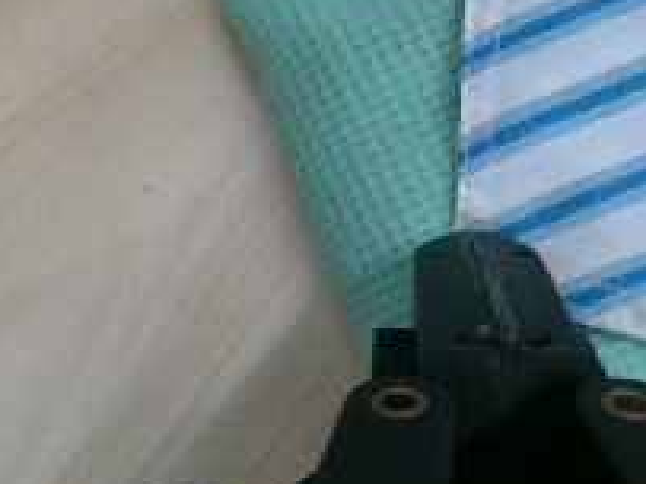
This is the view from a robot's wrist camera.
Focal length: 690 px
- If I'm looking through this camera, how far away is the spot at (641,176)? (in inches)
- 3.8 inches.
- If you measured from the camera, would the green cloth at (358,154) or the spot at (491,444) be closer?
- The spot at (491,444).
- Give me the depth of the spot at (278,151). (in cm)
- 13.3 centimeters.
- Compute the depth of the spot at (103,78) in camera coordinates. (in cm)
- 13.8 centimeters.
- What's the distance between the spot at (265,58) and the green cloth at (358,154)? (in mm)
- 28 millimeters.
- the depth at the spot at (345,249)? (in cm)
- 10.0 centimeters.
